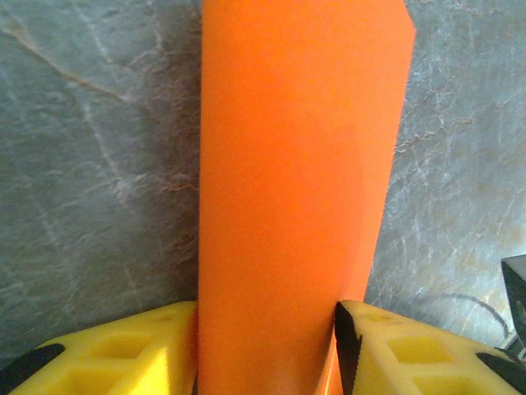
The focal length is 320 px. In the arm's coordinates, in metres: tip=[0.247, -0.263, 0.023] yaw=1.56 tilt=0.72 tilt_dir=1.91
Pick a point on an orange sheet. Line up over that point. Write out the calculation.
Orange sheet: pixel (304, 77)
Where the gripper would land: (263, 318)
Gap right in the image ≈ -0.001 m
Gap up in the image ≈ 0.064 m
Image right, in the arm's axes = (cos(yaw), sin(yaw)) = (cos(1.56), sin(1.56)) = (0.011, 1.000)
Image up, in the arm's axes = (-sin(yaw), cos(yaw)) = (-1.000, 0.011)
Move = gap right × image right + gap up × image up = -0.001 × (0.011, 1.000) + 0.064 × (-1.000, 0.011) = (-0.064, 0.000) m
New position = tip + move = (0.247, -0.263) + (-0.064, 0.000) = (0.183, -0.263) m
Length of the move = √((-0.064)² + 0.000²) = 0.064 m
Already lined up (within 0.02 m)? 0.064 ≥ 0.02, so no
